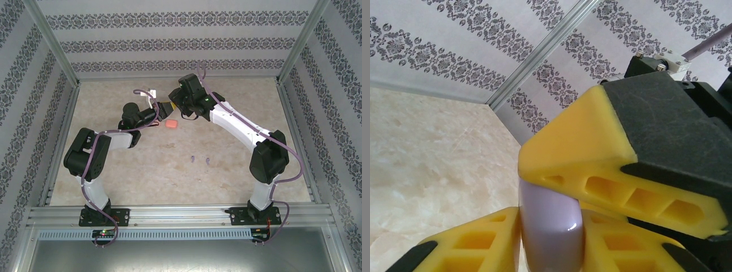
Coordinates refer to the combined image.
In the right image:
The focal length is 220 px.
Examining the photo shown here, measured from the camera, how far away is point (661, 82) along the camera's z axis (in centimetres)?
7.9

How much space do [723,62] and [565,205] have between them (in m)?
0.726

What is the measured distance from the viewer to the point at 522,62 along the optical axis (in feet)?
2.425

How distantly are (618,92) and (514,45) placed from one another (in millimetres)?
630

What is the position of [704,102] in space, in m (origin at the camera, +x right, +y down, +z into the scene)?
(0.064, -0.014, 0.089)

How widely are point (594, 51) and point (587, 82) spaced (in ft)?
0.317

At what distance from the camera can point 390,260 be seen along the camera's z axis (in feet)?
0.761

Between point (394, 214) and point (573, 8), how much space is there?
69.7 cm

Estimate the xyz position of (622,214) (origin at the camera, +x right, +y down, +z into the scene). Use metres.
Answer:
(0.041, 0.043, 0.122)

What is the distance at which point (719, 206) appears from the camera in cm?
5.5

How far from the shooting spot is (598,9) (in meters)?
0.683

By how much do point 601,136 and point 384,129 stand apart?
39.3 centimetres

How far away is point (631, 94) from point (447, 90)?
0.613 m

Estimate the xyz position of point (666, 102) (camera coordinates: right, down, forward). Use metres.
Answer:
(0.038, -0.011, 0.071)

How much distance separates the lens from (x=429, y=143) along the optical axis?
0.401 m

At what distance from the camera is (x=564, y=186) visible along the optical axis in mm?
69

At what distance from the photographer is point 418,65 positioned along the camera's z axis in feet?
1.533

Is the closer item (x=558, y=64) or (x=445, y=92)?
(x=445, y=92)

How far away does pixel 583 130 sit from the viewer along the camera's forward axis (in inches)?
2.61

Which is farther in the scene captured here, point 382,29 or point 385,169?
point 382,29

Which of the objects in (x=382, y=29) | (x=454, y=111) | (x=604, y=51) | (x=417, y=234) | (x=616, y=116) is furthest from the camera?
(x=604, y=51)

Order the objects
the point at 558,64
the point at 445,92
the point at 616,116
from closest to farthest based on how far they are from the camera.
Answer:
the point at 616,116 < the point at 445,92 < the point at 558,64

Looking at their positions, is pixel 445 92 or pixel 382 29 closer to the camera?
pixel 382 29
